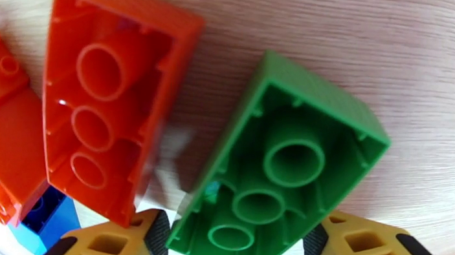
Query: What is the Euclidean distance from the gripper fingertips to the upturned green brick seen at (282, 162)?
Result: 44 millimeters
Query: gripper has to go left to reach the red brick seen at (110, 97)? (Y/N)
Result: Y
